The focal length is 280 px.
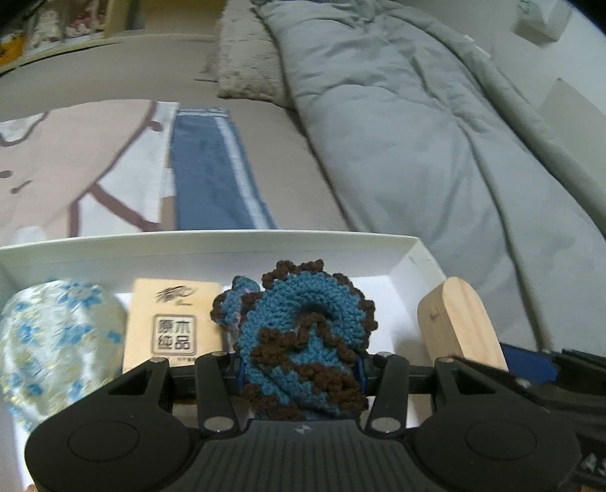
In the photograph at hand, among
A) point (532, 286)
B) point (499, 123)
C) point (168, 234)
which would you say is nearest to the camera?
point (168, 234)

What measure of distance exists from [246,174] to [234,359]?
21.8 cm

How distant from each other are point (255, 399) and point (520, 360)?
0.157 meters

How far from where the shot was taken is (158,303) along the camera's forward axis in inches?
5.40

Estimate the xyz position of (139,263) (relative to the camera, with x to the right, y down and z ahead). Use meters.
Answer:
(-0.093, -0.007, 0.142)

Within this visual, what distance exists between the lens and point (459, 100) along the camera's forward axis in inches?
12.11

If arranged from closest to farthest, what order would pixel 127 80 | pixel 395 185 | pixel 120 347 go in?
pixel 120 347 < pixel 395 185 < pixel 127 80

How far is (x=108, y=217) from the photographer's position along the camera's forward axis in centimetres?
17.6

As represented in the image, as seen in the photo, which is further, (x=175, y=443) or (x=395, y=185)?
(x=395, y=185)

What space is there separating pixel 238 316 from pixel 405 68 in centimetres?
46.4

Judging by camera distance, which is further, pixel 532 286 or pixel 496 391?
pixel 532 286

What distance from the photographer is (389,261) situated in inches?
9.40

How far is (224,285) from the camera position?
18.1 cm

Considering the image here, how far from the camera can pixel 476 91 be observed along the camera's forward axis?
369 millimetres

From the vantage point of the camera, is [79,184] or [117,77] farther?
[117,77]

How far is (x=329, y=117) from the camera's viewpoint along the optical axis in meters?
0.318

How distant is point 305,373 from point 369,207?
0.210 metres

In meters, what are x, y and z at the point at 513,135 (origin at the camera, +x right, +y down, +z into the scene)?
(0.365, -0.242, 0.339)

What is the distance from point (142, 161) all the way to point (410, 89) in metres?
0.370

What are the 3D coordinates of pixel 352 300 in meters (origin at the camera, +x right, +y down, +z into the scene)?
(0.021, 0.010, 0.115)

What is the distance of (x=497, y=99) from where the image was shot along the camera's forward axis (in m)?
0.361

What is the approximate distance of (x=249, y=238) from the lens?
165 mm

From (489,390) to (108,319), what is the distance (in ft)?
0.557
